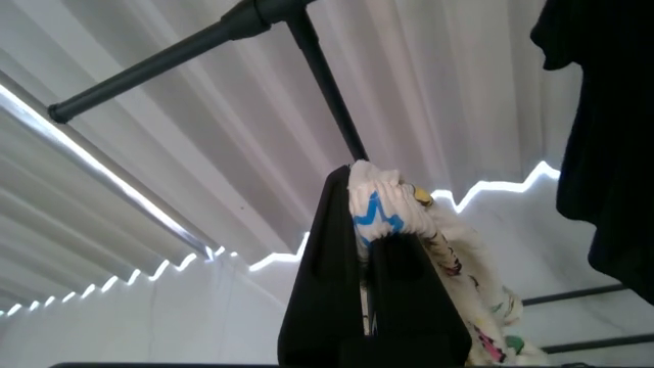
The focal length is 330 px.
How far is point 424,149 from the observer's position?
1.272 metres

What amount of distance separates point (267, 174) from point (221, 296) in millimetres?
651

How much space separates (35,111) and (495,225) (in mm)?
1629

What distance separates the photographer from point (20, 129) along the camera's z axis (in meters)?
1.112

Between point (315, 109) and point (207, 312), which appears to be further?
point (207, 312)

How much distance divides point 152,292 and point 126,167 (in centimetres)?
78.2

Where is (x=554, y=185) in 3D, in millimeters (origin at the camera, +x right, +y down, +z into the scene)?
(879, -1, 1250)

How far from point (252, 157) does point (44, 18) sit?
68.4 cm

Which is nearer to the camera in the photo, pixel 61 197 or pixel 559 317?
pixel 559 317

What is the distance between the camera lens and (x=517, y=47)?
3.238 ft

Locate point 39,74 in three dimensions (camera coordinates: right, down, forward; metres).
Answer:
(-0.821, -0.324, 0.963)

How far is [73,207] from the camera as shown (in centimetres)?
139.7

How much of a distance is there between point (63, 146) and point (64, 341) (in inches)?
47.52

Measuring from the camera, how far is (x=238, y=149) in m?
1.214

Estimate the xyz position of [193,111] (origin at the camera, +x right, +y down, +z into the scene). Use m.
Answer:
(-0.416, -0.238, 1.078)

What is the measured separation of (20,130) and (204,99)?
25.56 inches

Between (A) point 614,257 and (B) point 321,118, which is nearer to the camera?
(A) point 614,257

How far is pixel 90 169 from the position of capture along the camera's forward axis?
1.264 metres

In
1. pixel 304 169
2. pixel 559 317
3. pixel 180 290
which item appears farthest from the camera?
pixel 180 290

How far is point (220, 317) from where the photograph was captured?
1477mm

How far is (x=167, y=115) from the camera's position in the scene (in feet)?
3.549

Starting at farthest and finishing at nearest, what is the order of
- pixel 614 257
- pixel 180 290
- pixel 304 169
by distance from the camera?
pixel 180 290 → pixel 304 169 → pixel 614 257

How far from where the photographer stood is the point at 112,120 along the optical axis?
1.087m
